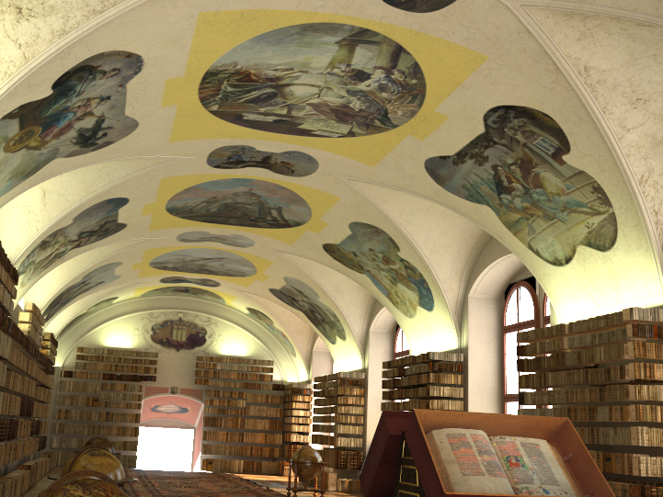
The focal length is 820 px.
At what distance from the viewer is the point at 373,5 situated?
36.5 feet

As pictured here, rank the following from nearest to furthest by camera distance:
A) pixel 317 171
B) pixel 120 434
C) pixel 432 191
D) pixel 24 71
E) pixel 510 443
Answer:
pixel 510 443 < pixel 24 71 < pixel 432 191 < pixel 317 171 < pixel 120 434

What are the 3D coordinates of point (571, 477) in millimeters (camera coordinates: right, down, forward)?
(1649, 1576, 5735)

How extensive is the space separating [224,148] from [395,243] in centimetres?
549

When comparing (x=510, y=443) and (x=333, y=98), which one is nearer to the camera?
(x=510, y=443)

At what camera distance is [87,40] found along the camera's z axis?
10.4 m

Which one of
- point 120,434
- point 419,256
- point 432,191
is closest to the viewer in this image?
point 432,191

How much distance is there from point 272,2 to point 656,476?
8542 millimetres

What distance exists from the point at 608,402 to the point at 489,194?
14.1 ft

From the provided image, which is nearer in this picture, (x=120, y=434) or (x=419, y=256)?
(x=419, y=256)

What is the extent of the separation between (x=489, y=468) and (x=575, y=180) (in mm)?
8866

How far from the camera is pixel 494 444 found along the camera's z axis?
19.2 ft

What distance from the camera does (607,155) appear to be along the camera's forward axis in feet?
41.3

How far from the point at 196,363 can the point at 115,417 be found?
4036mm

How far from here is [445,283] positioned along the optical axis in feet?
66.3

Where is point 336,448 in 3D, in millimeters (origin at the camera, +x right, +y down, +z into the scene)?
(149, 6946, 28429)

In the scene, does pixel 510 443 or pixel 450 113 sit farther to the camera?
pixel 450 113

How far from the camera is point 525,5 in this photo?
10.6m

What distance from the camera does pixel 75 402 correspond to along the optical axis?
3332 cm

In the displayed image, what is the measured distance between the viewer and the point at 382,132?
15287mm

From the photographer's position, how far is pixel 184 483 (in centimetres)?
2570

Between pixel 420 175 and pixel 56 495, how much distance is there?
1222 centimetres

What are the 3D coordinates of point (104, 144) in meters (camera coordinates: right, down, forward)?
(-4.15, -1.90, 14.67)
